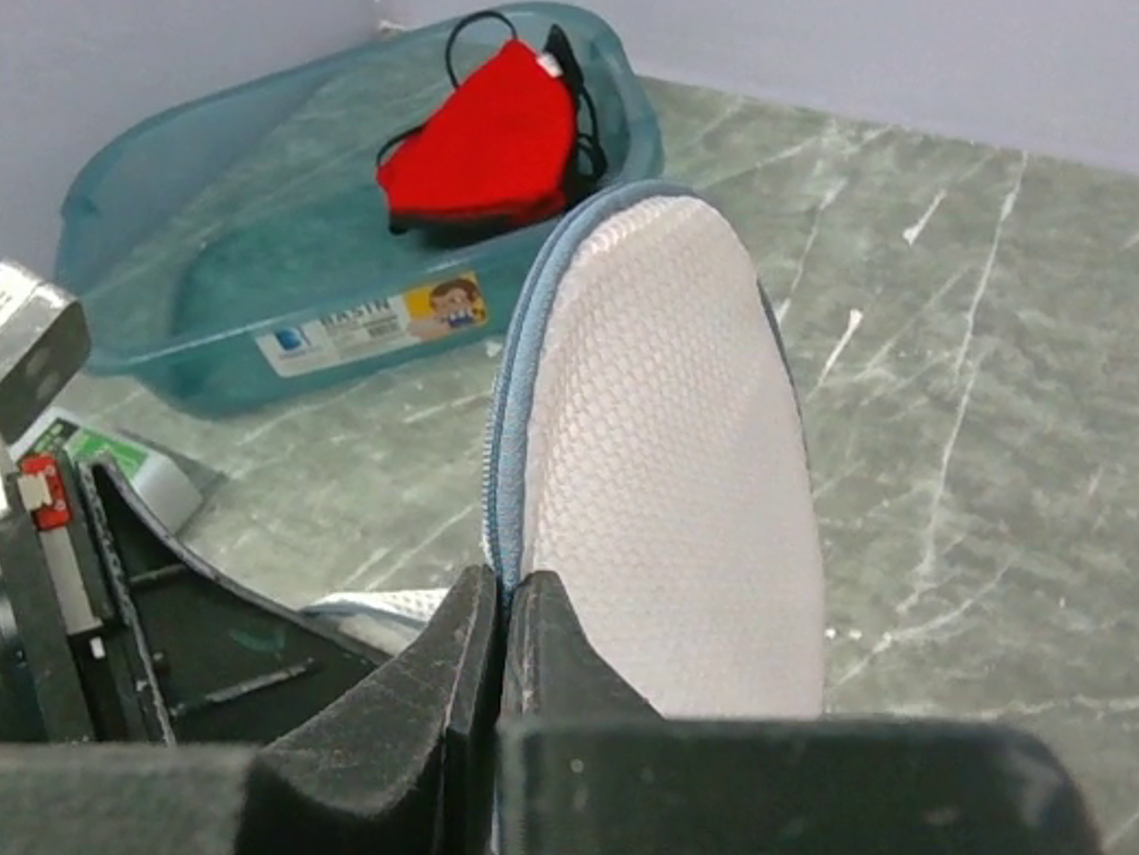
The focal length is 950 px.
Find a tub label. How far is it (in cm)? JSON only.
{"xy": [436, 311], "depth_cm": 52.5}
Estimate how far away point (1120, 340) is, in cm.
47.4
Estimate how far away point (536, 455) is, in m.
0.15
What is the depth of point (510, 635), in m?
0.11
